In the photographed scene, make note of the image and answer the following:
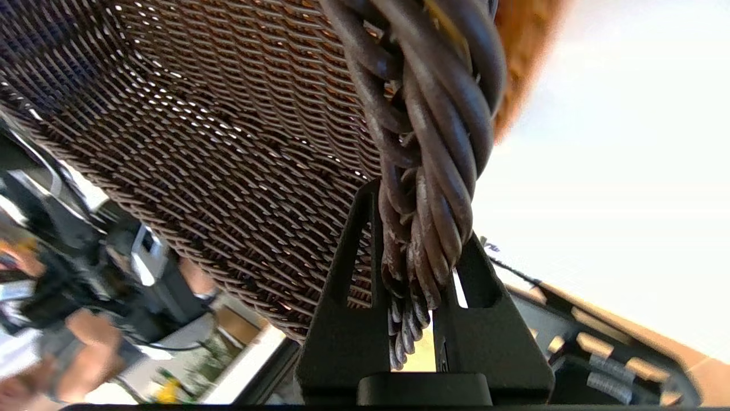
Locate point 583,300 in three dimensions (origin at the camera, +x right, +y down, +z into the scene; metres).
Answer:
(0.236, 0.101, 0.396)

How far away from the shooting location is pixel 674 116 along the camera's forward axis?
0.888ft

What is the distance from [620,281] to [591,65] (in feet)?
0.712

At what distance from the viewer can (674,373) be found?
356mm

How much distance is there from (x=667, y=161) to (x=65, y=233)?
0.655 metres

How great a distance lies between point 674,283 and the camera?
0.338 m

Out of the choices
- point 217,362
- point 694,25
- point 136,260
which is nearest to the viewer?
point 694,25

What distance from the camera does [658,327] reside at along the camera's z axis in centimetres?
36.6

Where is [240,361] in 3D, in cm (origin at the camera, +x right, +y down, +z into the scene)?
(-114.0, 140.5, 335.1)

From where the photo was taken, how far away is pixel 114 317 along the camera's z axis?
1.926ft

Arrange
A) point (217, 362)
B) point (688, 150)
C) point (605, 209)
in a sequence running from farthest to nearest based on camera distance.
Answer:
point (217, 362) → point (605, 209) → point (688, 150)

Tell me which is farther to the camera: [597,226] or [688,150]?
[597,226]

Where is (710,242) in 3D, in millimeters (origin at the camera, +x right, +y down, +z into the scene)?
(287, 29, 304)

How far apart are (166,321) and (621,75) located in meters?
0.765

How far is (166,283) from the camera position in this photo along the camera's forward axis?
640 millimetres

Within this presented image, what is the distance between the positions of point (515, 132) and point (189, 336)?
70.4cm

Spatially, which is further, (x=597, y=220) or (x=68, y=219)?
(x=68, y=219)

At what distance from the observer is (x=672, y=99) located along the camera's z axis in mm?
266

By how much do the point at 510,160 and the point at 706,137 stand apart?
0.141 meters

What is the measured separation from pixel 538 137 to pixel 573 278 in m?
0.164

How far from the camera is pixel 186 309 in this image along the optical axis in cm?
70.1

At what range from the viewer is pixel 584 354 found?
38.7cm

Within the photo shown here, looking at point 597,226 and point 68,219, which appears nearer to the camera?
point 597,226
